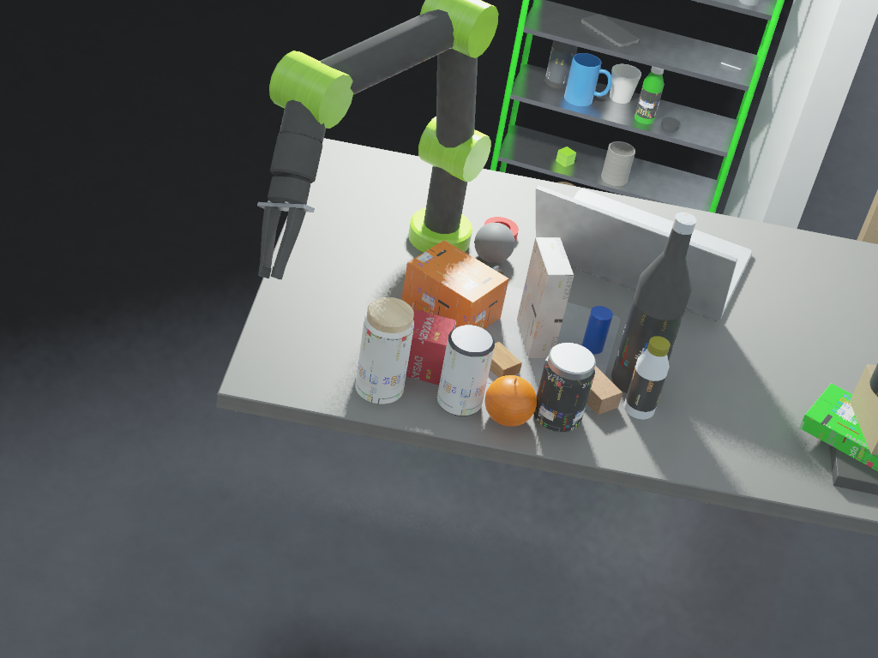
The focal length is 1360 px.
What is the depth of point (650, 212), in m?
2.42
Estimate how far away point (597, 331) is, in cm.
206.7
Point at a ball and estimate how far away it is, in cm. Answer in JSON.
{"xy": [494, 242], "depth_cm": 219.5}
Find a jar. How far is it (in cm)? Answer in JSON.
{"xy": [384, 350], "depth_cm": 187.3}
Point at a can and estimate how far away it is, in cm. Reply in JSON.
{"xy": [466, 370], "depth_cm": 188.8}
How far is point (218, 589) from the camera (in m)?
2.57
